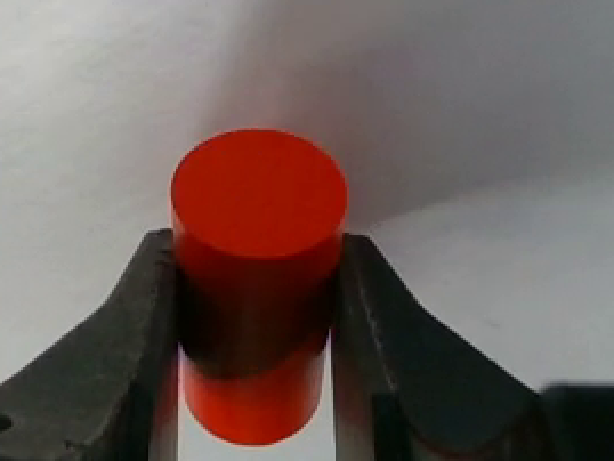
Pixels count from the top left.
Of point column 427, row 106 and point column 51, row 379, the one in front from the camera's view is point column 51, row 379.
When point column 494, row 382 and point column 21, row 272 are compared by distance to the camera, the closer is point column 494, row 382.
In this image, the depth of point column 51, row 17 is roughly 0.134 metres.
As the crow flies, point column 423, row 268 to point column 427, row 106 is 0.034 metres.
